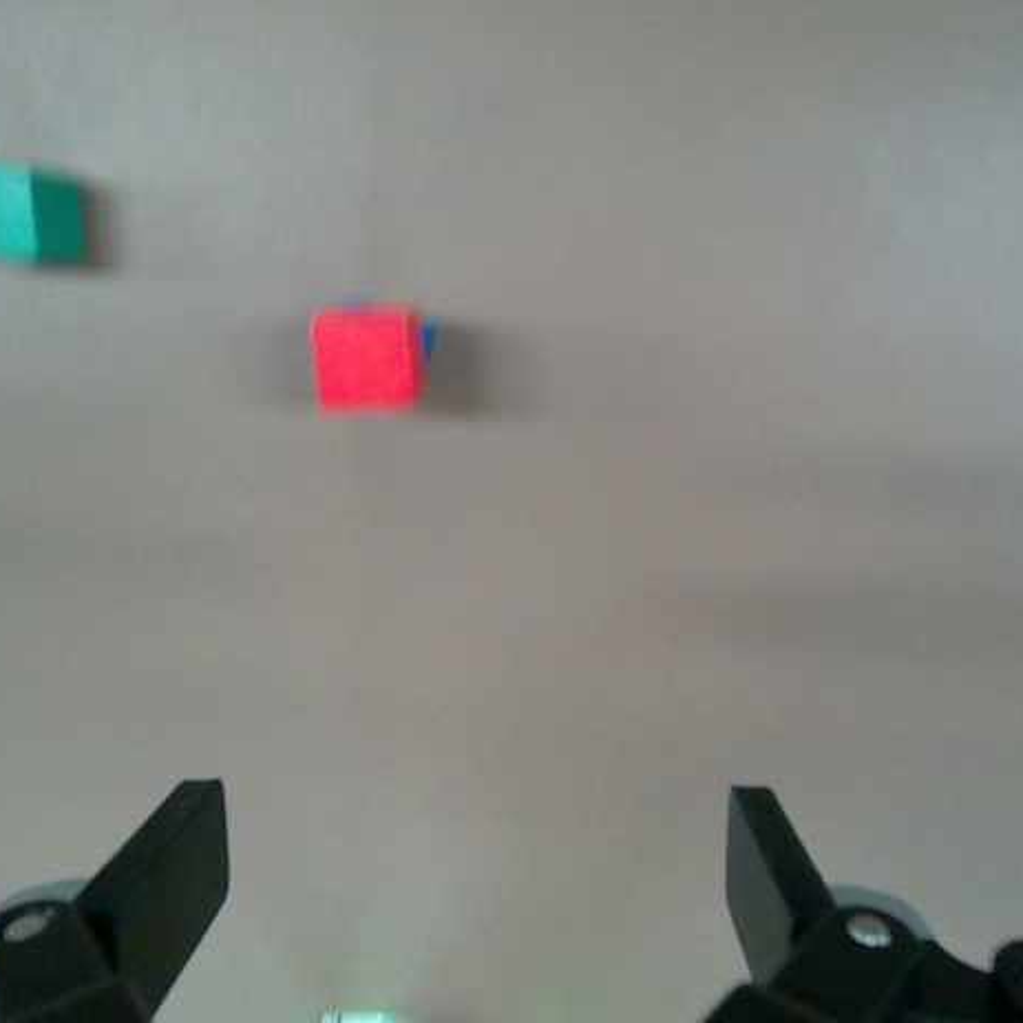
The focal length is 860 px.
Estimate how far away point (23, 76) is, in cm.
49.2
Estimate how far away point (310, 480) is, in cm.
55.3
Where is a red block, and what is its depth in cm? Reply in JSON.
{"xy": [367, 350], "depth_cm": 44.7}
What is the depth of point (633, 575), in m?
0.564
